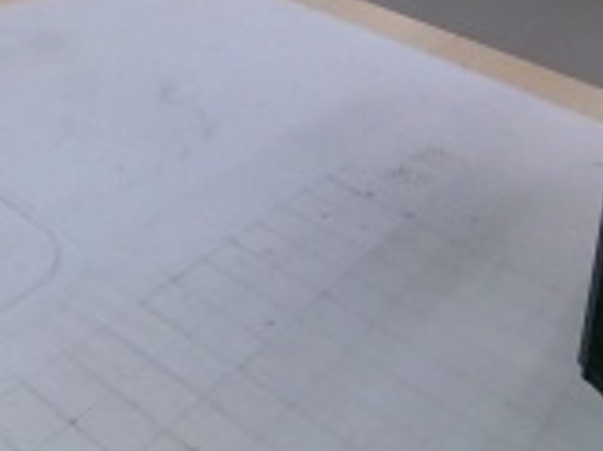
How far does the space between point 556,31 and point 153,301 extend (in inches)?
103.60

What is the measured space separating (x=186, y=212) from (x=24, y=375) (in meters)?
0.12

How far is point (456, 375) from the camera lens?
316 mm

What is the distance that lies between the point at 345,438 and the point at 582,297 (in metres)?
0.15

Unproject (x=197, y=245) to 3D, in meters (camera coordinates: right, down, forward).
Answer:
(-0.046, 0.009, 0.348)

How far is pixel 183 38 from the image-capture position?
20.42 inches

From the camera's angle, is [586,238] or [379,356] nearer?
[379,356]

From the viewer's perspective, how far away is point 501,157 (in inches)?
18.24

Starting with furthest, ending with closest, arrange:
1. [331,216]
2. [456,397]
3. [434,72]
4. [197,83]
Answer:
[434,72] → [197,83] → [331,216] → [456,397]

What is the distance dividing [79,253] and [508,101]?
1.020ft

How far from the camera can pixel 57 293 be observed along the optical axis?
307 millimetres

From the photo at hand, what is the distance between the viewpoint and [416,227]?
1.282ft

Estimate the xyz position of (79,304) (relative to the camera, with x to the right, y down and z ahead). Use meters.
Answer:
(-0.086, 0.031, 0.304)

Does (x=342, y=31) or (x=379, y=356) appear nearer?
(x=379, y=356)

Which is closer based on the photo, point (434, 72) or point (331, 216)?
point (331, 216)

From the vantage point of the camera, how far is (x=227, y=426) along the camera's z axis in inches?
10.71

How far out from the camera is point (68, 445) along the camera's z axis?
253mm

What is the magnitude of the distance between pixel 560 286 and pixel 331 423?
144 mm

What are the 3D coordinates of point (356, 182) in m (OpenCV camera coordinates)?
(0.027, -0.022, 0.414)

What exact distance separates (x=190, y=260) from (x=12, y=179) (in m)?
0.10

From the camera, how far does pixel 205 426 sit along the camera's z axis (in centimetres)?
27.0

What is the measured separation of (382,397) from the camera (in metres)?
0.30

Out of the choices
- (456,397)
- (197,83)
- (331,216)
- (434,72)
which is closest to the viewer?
(456,397)
